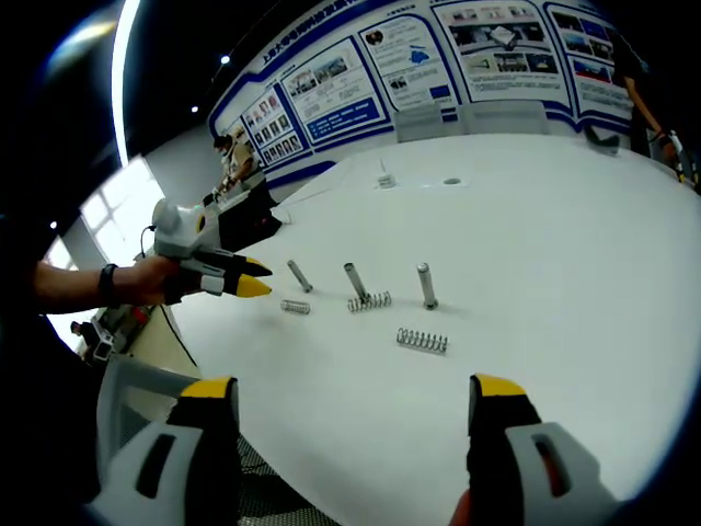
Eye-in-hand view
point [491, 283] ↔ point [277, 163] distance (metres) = 3.71
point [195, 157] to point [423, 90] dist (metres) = 4.24
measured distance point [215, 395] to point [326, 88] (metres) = 2.81
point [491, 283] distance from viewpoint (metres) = 0.23
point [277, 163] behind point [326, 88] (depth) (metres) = 1.28
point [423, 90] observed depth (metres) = 1.54
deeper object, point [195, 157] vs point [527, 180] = point [195, 157]
